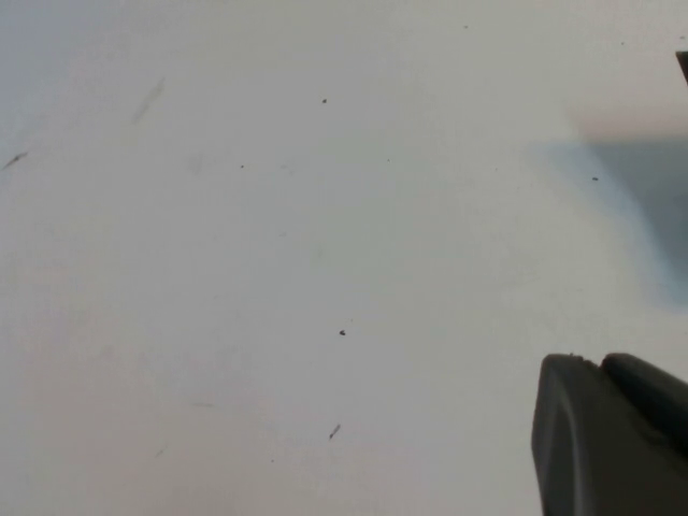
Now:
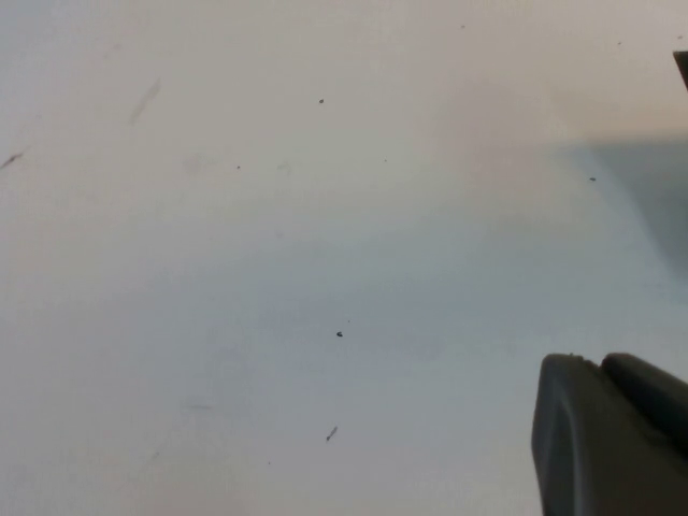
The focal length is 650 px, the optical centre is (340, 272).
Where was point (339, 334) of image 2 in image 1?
[341, 333]
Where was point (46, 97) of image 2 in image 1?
[49, 96]
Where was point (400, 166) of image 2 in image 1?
[402, 166]
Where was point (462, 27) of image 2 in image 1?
[464, 27]
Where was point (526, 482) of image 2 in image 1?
[527, 481]
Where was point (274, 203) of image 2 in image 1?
[277, 203]
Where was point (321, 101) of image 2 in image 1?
[324, 100]
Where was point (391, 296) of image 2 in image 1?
[394, 295]
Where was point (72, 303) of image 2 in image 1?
[76, 302]
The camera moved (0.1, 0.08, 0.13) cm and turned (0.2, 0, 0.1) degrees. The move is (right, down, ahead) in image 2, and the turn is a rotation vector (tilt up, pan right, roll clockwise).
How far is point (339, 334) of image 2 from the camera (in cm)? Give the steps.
Match in image 1: (341, 333)
Lens distortion: small
Corrected for the turn = (341, 333) rotated by (-0.2, 0, -0.1) degrees = (341, 335)
Disparity in x = 341 - 339 = 2 px, too small to triangulate
Estimated depth: about 25.0 cm
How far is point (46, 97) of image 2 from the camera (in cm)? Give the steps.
Match in image 1: (49, 96)
Lens distortion: small
Corrected for the turn = (49, 96) rotated by (-0.2, 0, -0.1) degrees = (49, 99)
Disparity in x = 49 - 46 = 3 px, too small to triangulate
Estimated depth: about 35.5 cm
